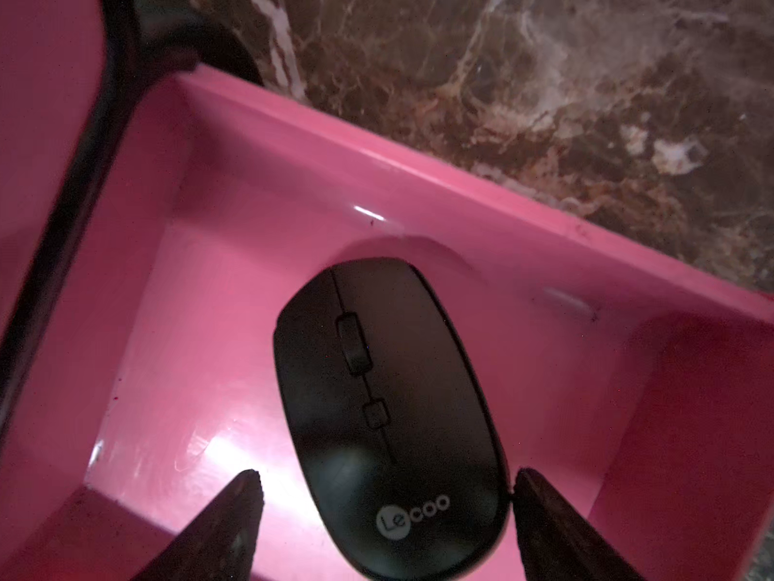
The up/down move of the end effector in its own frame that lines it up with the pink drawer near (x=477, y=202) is 2.8 inches up.
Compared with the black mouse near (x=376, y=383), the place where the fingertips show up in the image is lower.
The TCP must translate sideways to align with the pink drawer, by 0.9 inches right.
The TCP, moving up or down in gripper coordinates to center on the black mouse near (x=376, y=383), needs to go 1.0 inches up.
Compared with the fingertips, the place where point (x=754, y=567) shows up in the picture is lower.
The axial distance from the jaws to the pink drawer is 0.9 inches.
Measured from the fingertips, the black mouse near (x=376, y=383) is 1.1 inches away.
